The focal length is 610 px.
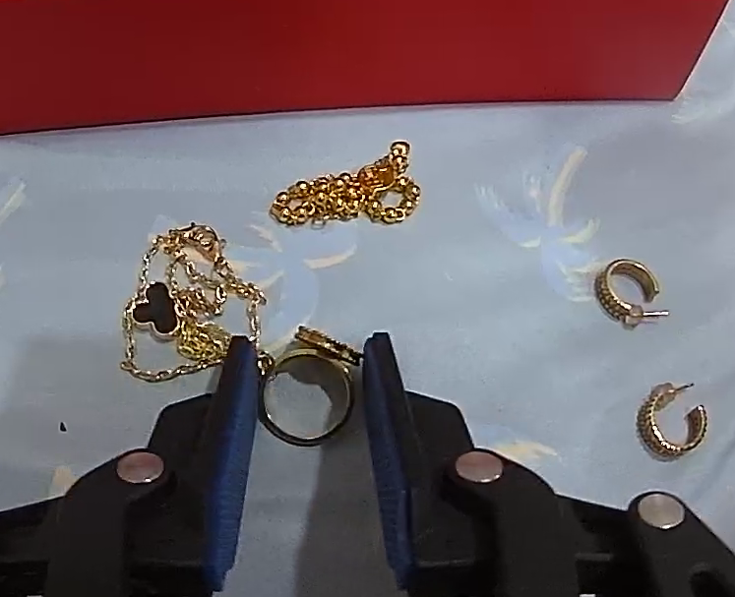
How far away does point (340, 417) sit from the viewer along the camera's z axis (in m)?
0.128

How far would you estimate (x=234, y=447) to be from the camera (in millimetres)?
92

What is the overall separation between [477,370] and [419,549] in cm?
6.8

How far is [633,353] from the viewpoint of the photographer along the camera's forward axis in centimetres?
14.3

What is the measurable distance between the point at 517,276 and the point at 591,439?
4.5 centimetres

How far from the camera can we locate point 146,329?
131 millimetres

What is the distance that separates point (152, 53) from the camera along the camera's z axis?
139 mm

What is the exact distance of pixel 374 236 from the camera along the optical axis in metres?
0.151

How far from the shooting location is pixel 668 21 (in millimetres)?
160

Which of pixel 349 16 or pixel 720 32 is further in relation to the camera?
pixel 720 32

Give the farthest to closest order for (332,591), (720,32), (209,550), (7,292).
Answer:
(720,32)
(7,292)
(332,591)
(209,550)

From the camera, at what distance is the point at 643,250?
16.0 cm

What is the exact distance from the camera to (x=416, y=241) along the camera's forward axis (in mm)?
152

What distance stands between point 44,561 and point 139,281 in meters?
0.082

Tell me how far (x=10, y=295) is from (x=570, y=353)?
5.38 inches

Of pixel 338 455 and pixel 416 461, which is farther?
pixel 338 455

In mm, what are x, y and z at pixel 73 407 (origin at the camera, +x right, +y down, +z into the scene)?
(-63, 26, 120)

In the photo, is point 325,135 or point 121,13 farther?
point 325,135

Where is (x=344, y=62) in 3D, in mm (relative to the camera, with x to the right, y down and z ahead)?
(-6, -64, 155)

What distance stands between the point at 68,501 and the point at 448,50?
5.68 inches

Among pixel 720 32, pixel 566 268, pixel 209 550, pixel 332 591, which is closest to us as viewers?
pixel 209 550

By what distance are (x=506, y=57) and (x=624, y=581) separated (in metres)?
0.143

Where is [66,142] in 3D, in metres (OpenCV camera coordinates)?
(-0.086, -0.043, 0.154)
